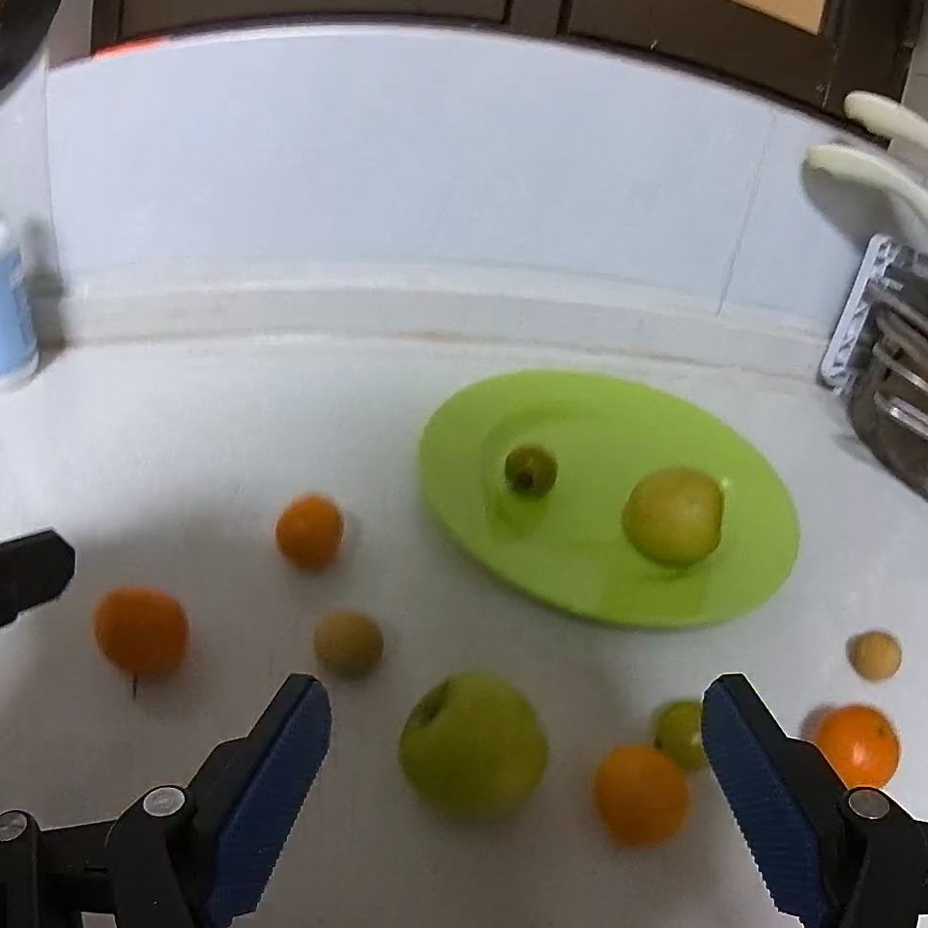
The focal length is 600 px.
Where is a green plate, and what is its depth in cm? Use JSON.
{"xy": [564, 546], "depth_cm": 30.0}
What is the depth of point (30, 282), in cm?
36.6
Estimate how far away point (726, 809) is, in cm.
20.7
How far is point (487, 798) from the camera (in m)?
0.174
